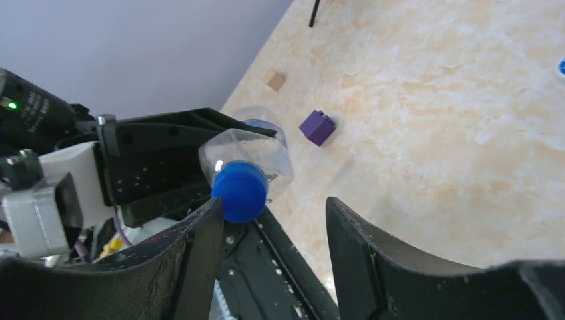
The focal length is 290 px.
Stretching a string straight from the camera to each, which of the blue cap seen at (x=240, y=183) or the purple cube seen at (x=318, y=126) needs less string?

the blue cap

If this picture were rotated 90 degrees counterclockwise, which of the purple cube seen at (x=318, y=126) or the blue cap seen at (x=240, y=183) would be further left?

the purple cube

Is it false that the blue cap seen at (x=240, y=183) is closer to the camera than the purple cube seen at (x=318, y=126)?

no

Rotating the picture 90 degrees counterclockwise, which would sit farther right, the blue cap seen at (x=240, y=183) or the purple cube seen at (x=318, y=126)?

the blue cap

